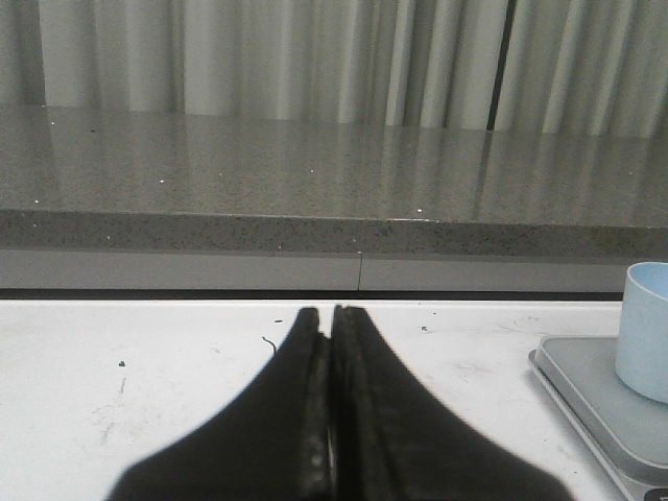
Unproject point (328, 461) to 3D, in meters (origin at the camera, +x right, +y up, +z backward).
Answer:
(-0.001, -0.031, -0.068)

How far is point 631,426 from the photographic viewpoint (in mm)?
346

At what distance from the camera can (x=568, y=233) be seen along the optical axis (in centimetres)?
55.6

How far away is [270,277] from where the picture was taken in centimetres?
54.6

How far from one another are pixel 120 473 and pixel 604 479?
31.4 centimetres

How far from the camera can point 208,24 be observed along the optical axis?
970 mm

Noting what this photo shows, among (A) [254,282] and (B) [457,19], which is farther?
(B) [457,19]

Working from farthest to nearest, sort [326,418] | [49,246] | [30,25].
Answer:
[30,25], [49,246], [326,418]

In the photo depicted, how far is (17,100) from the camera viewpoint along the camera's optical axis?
100.3cm

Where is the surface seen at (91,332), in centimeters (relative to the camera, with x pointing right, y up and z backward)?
(-22.1, -9.6, -46.9)

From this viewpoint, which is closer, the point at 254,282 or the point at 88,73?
the point at 254,282

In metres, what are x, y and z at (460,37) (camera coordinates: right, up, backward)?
(0.252, 0.380, -1.029)

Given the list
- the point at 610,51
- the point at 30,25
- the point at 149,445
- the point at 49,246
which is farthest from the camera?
the point at 610,51

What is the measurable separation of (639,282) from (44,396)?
45.5cm

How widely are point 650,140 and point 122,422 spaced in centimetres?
119.8

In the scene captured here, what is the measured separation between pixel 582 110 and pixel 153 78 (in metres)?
0.930

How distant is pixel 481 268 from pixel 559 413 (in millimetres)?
192

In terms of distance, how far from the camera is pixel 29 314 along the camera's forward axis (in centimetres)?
49.0

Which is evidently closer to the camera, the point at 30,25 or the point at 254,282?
the point at 254,282

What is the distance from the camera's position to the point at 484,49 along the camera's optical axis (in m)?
1.018

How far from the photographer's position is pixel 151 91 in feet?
3.321

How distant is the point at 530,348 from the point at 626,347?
0.123 m

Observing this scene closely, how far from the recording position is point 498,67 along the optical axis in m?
1.088
